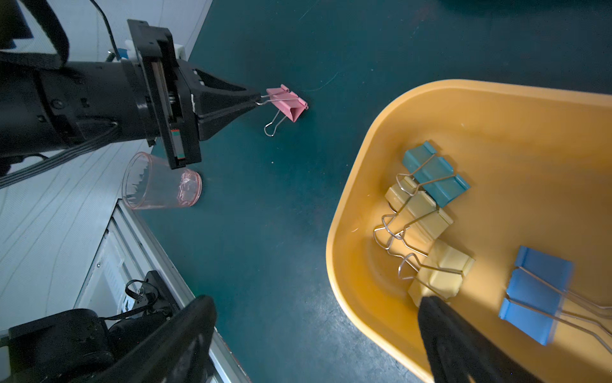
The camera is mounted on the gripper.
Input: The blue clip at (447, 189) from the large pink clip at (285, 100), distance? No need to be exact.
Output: 20 cm
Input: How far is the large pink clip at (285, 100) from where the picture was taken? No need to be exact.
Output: 27 cm
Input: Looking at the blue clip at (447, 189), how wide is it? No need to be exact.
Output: 3 cm
